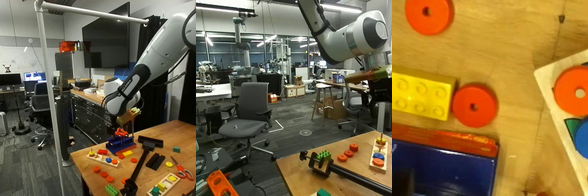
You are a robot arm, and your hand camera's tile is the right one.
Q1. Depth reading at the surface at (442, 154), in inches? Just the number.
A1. 13.9

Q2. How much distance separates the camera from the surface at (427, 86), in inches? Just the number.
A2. 13.8

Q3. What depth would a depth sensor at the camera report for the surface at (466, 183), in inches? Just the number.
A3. 14.1

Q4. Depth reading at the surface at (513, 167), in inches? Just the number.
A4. 15.1

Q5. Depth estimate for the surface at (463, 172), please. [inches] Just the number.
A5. 14.0

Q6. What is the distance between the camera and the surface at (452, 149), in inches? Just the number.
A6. 13.9

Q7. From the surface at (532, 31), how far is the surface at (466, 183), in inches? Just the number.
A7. 5.2

